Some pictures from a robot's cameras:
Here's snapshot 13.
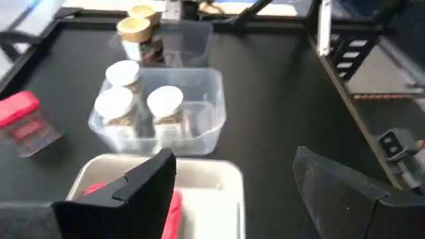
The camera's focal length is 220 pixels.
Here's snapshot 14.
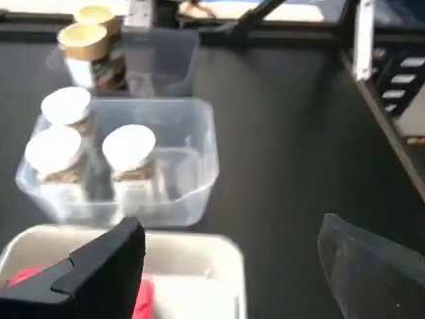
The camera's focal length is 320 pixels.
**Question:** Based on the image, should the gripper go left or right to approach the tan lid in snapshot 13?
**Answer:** left

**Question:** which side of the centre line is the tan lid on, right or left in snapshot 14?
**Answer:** left

